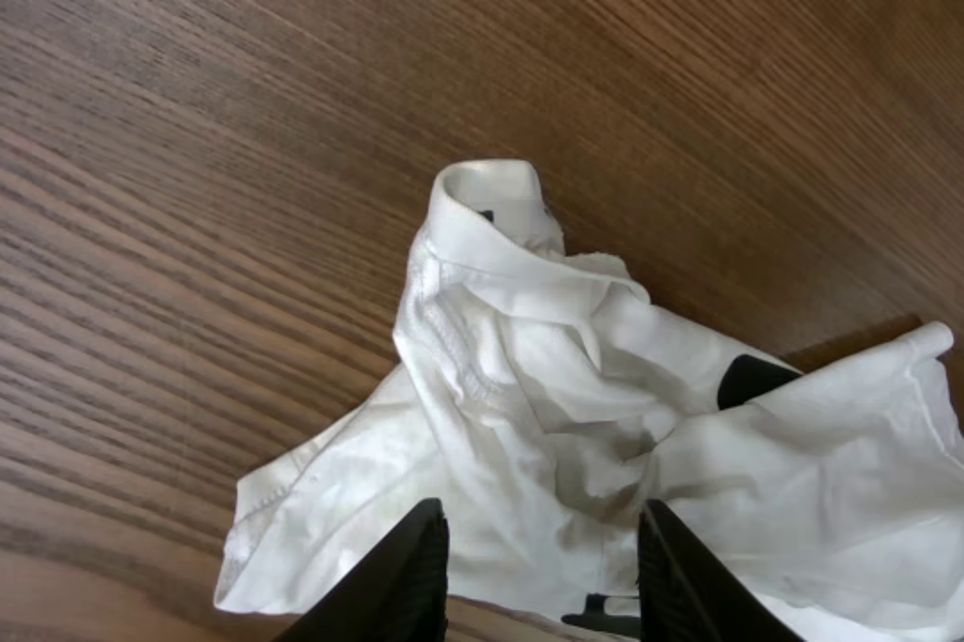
With respect to the gripper tips, the lateral displacement of the white cloth at (540, 419) is 0.2 centimetres left.
Along the gripper's pointing direction, the white cloth at (540, 419) lies ahead of the fingertips by 9.5 centimetres.
